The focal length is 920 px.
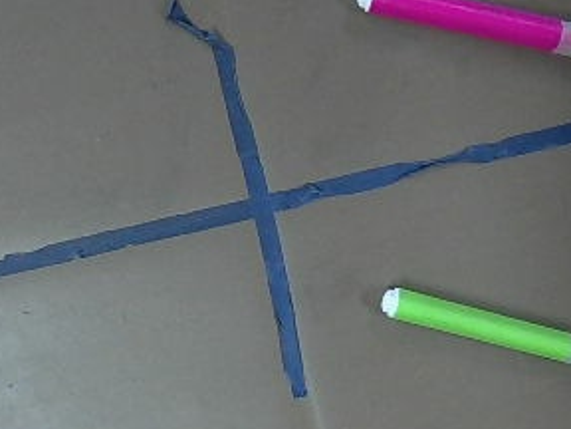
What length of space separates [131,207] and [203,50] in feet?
0.276

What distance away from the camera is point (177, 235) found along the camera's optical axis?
462 mm

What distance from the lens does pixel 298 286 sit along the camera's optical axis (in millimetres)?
466

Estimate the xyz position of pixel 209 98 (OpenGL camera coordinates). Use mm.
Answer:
(-37, 56, -458)

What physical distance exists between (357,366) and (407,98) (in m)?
0.138

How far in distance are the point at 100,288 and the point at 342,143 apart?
5.59 inches

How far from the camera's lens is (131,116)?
45.7 centimetres

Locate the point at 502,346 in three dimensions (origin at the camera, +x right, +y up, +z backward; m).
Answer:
(0.112, -0.068, -0.470)

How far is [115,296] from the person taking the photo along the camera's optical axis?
0.464 meters

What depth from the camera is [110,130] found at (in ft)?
1.500

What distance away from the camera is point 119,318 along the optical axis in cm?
46.5

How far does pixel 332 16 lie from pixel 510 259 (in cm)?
15.0

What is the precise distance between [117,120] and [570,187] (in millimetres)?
228

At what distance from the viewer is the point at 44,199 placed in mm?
459

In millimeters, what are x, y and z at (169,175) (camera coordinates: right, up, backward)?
(-58, 19, -460)

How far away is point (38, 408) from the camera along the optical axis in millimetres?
468

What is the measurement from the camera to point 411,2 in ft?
1.462

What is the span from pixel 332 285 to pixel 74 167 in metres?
0.141
